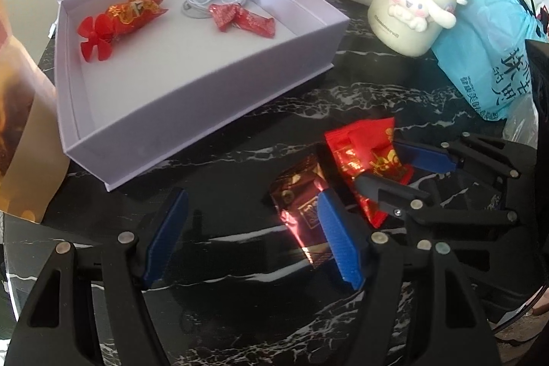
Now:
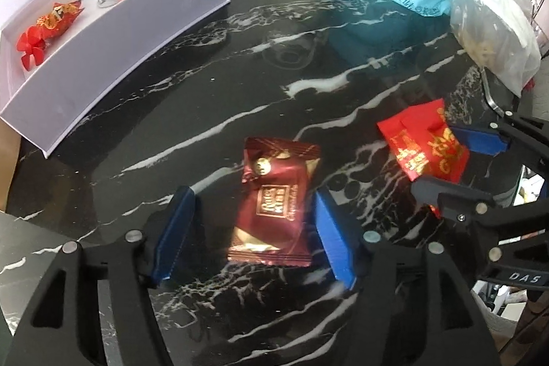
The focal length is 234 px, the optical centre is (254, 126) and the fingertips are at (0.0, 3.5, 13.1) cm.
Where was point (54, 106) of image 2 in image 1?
[136, 145]
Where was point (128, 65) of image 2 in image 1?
[225, 116]
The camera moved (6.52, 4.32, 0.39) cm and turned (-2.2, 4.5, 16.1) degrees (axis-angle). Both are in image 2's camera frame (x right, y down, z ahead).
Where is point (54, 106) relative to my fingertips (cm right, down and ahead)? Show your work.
In image 1: (136, 145)
Lens distortion: too large to triangulate
Depth ≈ 11.9 cm
Right of the camera ≈ -14.0 cm
Down from the camera ≈ -1.4 cm
Offset = (right, down, depth) − fingertips = (-14.0, -1.4, 11.9) − (0.0, 3.5, 13.1) = (-14.0, -4.9, -1.2) cm
Between the fingers? no
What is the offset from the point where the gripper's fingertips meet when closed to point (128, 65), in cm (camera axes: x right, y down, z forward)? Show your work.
In image 1: (225, 116)
Lens distortion: too large to triangulate
Depth ≈ 16.3 cm
Right of the camera ≈ -10.0 cm
Down from the camera ≈ -4.9 cm
Offset = (right, down, depth) − fingertips = (-10.0, -4.9, 16.3) − (0.0, 3.5, 13.1) = (-10.0, -8.4, 3.2) cm
Between the fingers? no
